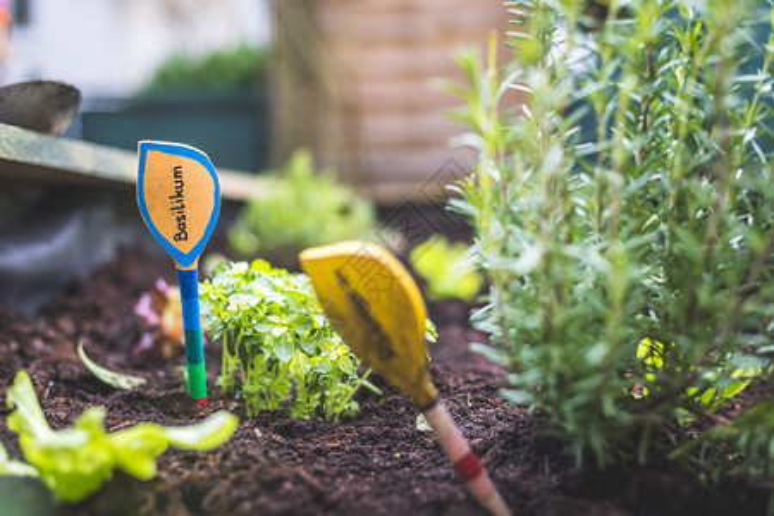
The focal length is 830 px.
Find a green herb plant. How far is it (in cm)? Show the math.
Pixel: (277, 343)
Opposite edges: (215, 267), (339, 415)
Apparent size = sqrt((339 - 215)^2 + (415 - 267)^2) = 193 px
Physical size: about 13.8 cm
Depth = focal length * physical size / apparent size = 830 * 13.8 / 193 = 59.3 cm
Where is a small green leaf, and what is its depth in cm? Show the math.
Pixel: (109, 374)
Opposite edges: (78, 355), (138, 386)
Apparent size = sqrt((138 - 78)^2 + (386 - 355)^2) = 68 px
Physical size: about 5.6 cm
Depth = focal length * physical size / apparent size = 830 * 5.6 / 68 = 68.4 cm
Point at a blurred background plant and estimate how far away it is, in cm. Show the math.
Pixel: (300, 214)
Opposite edges: (229, 233), (367, 200)
Apparent size = sqrt((367 - 229)^2 + (233 - 200)^2) = 142 px
Physical size: about 20.3 cm
Depth = focal length * physical size / apparent size = 830 * 20.3 / 142 = 118.7 cm
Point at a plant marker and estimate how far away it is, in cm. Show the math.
Pixel: (183, 231)
Opposite edges: (169, 145), (203, 403)
Apparent size = sqrt((203 - 169)^2 + (403 - 145)^2) = 260 px
Physical size: about 18.2 cm
Depth = focal length * physical size / apparent size = 830 * 18.2 / 260 = 58.1 cm
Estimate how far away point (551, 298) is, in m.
0.483
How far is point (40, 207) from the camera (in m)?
0.946
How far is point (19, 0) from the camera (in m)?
1.708
